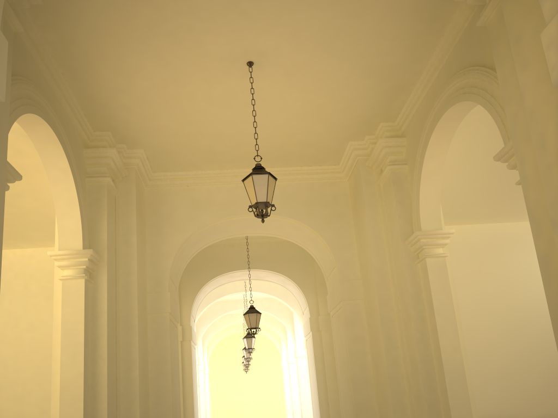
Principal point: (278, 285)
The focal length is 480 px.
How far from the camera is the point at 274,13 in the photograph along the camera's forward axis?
625 centimetres

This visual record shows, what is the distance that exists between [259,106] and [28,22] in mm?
3607

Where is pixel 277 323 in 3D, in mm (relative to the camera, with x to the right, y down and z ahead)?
(-110, 2188, 27460)

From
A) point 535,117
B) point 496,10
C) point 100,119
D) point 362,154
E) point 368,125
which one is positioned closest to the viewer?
point 535,117

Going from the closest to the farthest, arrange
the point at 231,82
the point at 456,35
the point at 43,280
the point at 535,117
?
the point at 535,117 → the point at 456,35 → the point at 231,82 → the point at 43,280

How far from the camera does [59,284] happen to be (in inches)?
312

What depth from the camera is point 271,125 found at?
8.82 meters

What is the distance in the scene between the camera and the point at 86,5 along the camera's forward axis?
589cm

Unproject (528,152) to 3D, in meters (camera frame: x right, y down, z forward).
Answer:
(2.53, -1.34, 4.83)

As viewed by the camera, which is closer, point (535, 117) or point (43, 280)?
point (535, 117)

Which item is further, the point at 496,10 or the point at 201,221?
the point at 201,221

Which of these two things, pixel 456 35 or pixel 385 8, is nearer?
pixel 385 8

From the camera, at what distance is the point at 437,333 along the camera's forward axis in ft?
25.8

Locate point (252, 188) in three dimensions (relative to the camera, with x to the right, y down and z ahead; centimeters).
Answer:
(-36, -133, 654)

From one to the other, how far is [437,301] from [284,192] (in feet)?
14.0

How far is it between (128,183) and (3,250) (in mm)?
7374

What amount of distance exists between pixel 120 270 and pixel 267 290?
11431 millimetres

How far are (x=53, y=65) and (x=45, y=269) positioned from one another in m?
8.80

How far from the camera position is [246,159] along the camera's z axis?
998cm

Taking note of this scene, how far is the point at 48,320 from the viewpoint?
13.9m

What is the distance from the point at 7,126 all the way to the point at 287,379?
88.9ft

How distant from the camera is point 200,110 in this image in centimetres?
817

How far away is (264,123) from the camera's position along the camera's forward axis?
8.74 metres
